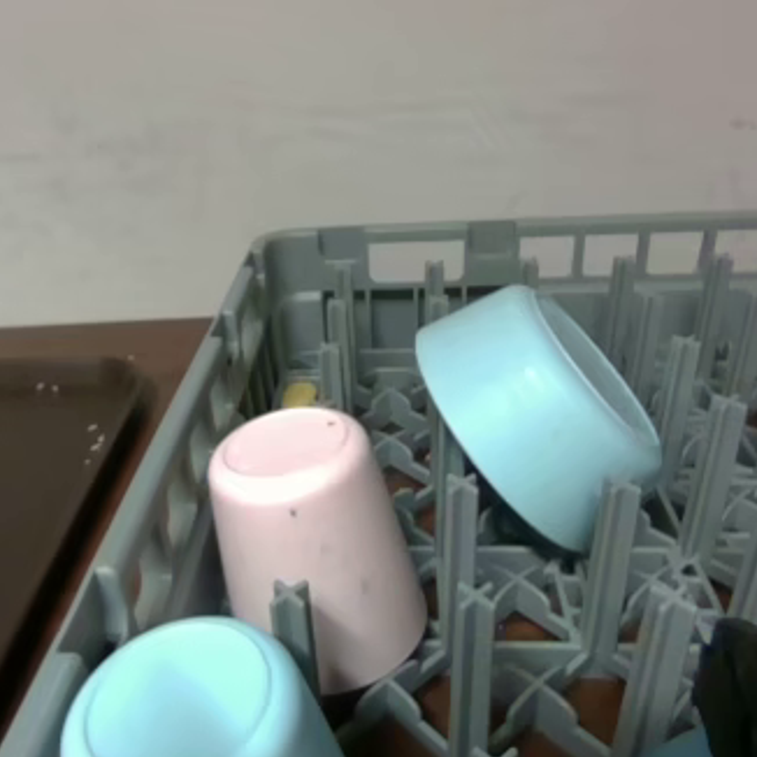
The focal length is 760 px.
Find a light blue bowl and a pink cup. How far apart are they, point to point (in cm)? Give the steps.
Light blue bowl: pixel (535, 398), depth ~ 27.6 cm
Pink cup: pixel (303, 502), depth ~ 23.9 cm
Gap across the image ~ 9.1 cm
Depth gap = 27.6 - 23.9 = 3.7 cm
Straight-line distance = sqrt(gap across the image**2 + depth gap**2) = sqrt(9.1**2 + 3.7**2) = 9.8 cm
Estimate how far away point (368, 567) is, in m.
0.257
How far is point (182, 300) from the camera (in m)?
0.621
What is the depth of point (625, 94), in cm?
52.8
